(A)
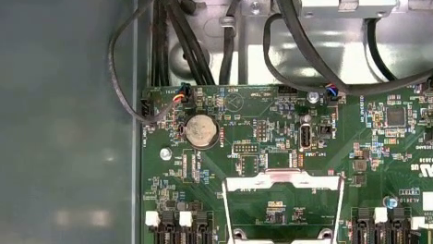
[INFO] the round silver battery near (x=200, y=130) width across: 2.1cm
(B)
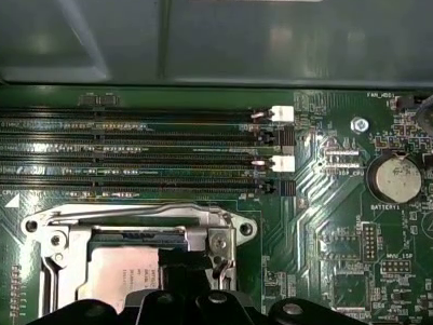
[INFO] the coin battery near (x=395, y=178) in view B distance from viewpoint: 18.5cm
